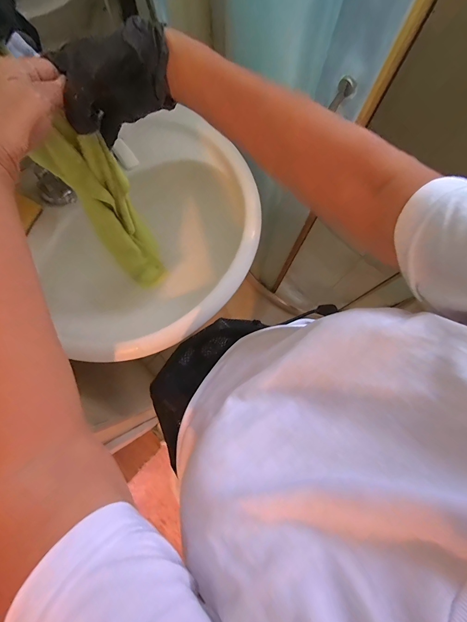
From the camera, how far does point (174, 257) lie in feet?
2.355

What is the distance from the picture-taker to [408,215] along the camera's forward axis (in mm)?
220

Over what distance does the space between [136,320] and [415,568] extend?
0.622m

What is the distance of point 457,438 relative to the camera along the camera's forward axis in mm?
149

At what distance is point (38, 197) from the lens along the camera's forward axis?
0.555m

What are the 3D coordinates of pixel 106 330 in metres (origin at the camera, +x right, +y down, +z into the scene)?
(-0.276, 0.042, 0.630)

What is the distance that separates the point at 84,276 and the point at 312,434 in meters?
0.569

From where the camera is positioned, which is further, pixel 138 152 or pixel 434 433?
pixel 138 152

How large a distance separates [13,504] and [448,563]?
0.221 meters

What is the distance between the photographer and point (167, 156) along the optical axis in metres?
0.645

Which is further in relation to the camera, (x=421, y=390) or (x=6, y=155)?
(x=6, y=155)

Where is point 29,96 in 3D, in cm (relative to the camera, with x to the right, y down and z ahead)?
(-15.3, -16.1, 21.8)

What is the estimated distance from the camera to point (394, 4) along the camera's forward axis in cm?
32.7

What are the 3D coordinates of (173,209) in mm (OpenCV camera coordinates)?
(-142, -239, 685)

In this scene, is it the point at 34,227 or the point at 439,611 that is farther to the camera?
the point at 34,227

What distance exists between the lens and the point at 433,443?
15.4 cm

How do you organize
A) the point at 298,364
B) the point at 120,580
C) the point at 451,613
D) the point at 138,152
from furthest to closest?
the point at 138,152 → the point at 298,364 → the point at 120,580 → the point at 451,613

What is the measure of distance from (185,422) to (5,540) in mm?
194

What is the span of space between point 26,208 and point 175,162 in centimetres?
30.6

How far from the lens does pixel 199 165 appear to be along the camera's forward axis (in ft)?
2.061

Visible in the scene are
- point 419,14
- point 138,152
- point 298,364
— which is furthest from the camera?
point 138,152

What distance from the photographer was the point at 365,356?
0.204m

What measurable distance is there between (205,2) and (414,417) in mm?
787
